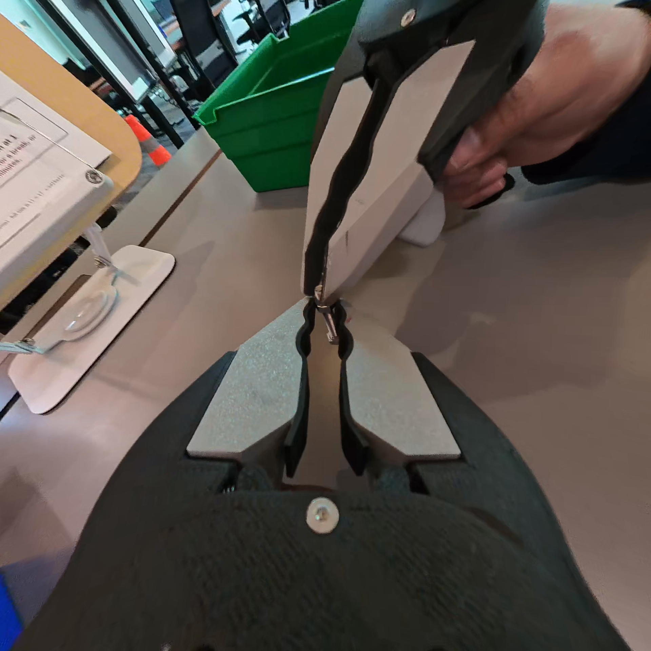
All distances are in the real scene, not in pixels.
- measured distance pixel (256, 298) to pixel (595, 373): 0.247 metres.
- camera range to pixel (595, 373): 0.143 metres.
- pixel (304, 523) to pixel (620, 383) straight line: 0.175 metres.
- pixel (567, 157) → pixel (25, 311) length: 1.664 metres.
- camera range to pixel (304, 523): 0.049 metres.
